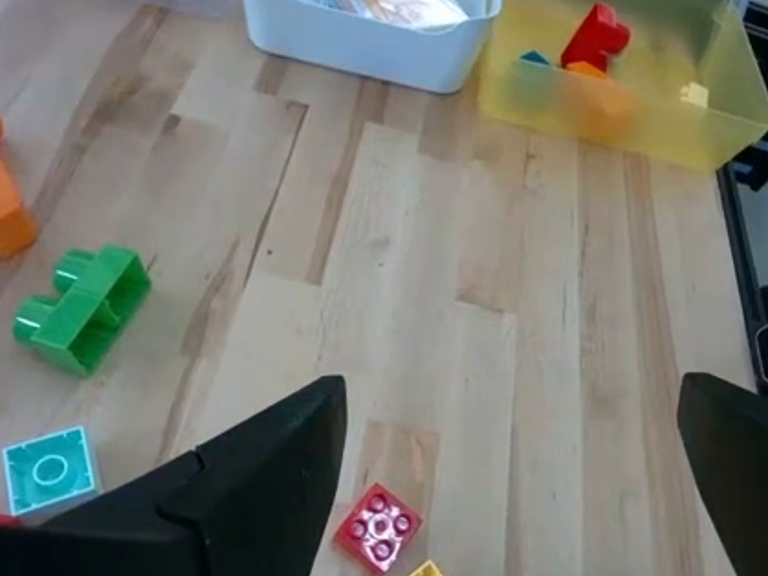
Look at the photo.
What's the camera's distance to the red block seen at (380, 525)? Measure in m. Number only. 0.297
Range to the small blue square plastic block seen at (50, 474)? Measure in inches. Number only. 10.5
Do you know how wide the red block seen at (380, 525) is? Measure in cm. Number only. 3.0
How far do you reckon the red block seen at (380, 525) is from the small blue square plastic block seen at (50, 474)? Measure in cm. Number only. 15.3
